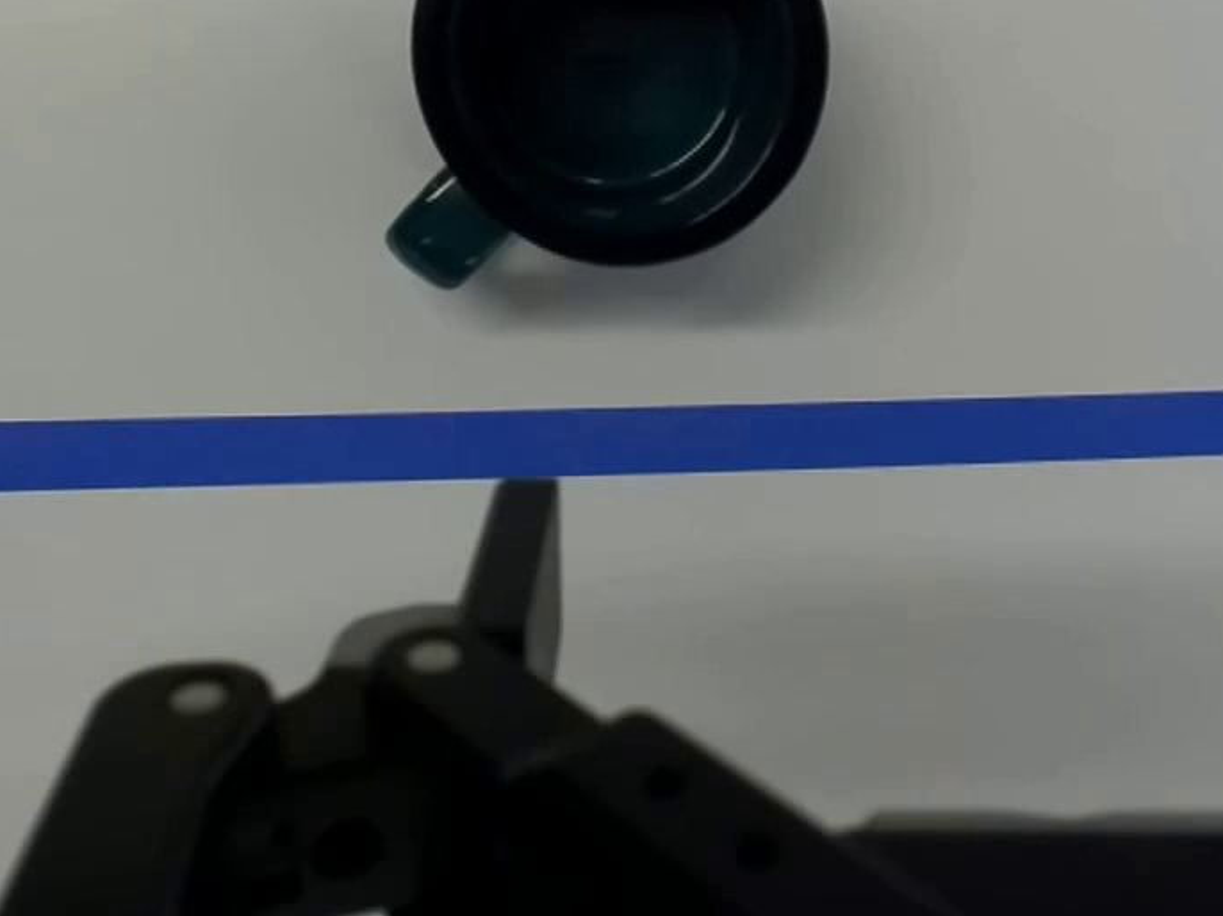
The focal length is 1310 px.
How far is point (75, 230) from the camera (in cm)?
40.8
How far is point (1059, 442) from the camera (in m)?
0.455
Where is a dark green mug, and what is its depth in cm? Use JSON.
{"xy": [615, 8], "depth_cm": 39.5}
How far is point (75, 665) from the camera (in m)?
0.445
